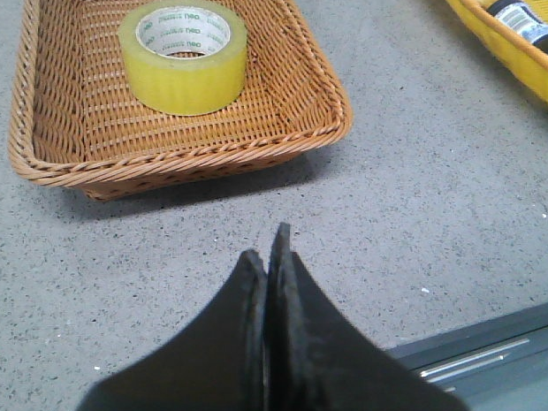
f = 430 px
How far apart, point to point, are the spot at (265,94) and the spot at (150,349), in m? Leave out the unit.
0.251
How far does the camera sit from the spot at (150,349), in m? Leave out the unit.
0.282
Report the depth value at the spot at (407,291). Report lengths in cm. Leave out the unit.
31.9
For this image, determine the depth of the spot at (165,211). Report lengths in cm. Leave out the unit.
34.4
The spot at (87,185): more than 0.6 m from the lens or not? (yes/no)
no
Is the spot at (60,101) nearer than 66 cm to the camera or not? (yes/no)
yes
